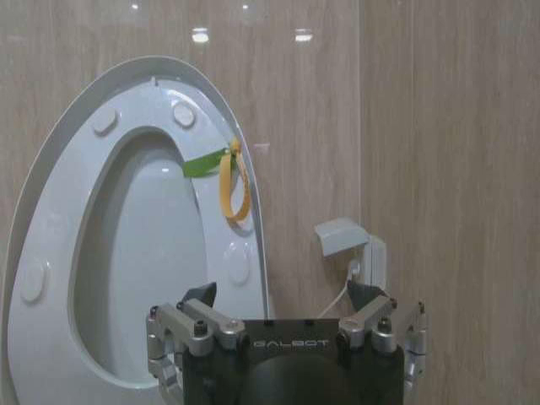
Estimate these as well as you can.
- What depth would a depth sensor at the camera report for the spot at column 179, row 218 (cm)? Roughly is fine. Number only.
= 47
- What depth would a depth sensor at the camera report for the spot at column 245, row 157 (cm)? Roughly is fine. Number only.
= 41
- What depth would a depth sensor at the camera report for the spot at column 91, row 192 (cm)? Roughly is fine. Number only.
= 42
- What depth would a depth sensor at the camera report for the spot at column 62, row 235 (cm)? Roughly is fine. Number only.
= 40
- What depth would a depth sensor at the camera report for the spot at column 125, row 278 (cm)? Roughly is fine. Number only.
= 46
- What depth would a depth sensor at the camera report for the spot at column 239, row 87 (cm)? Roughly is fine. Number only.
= 69
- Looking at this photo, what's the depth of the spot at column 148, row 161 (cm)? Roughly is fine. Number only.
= 47
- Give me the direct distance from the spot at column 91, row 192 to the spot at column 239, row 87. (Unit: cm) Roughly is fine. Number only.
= 40
